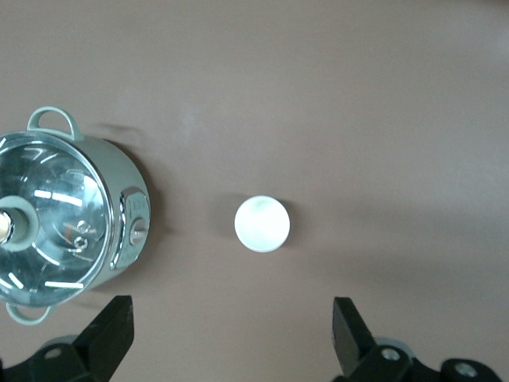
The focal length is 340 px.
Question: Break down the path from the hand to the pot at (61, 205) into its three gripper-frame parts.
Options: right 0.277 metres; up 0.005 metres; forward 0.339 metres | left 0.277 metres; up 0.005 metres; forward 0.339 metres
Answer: left 0.277 metres; up 0.005 metres; forward 0.339 metres

